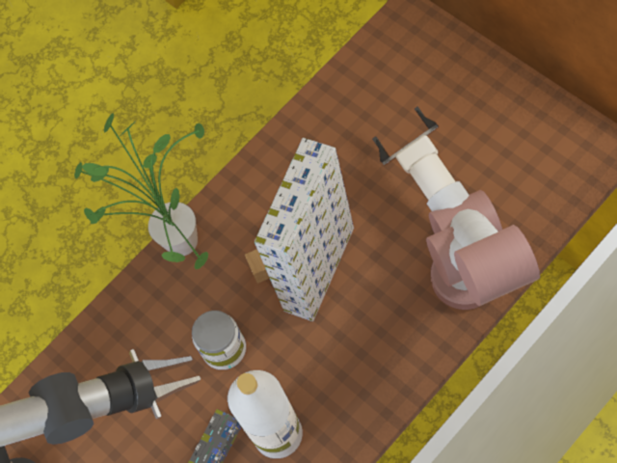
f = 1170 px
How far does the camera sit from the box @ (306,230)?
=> around 1.91 m
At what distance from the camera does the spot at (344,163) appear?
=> around 2.27 m
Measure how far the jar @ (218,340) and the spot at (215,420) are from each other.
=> around 0.14 m
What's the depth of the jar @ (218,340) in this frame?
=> around 2.04 m
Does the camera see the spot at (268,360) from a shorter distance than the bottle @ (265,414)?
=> nope
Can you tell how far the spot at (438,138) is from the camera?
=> around 2.26 m
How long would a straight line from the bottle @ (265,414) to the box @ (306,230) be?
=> around 0.31 m
